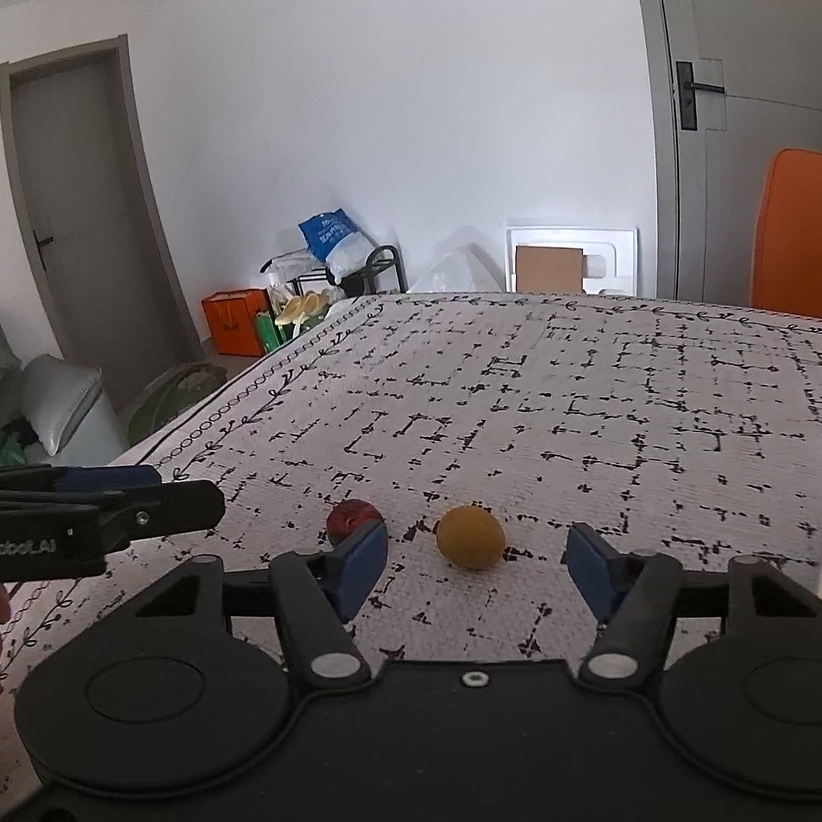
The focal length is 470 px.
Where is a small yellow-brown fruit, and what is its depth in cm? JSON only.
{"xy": [470, 535], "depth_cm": 18.2}
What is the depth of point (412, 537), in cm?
20.6
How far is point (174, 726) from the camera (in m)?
0.04
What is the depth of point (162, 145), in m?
1.84
